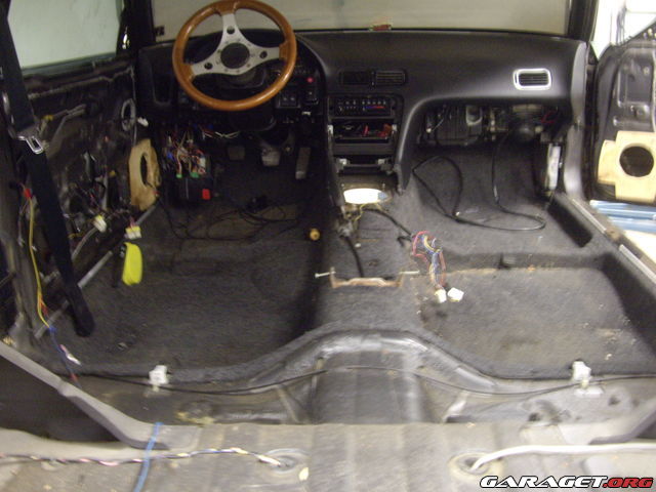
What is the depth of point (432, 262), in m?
1.877
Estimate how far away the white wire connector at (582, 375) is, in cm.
132.0
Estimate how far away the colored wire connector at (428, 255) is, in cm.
192.0
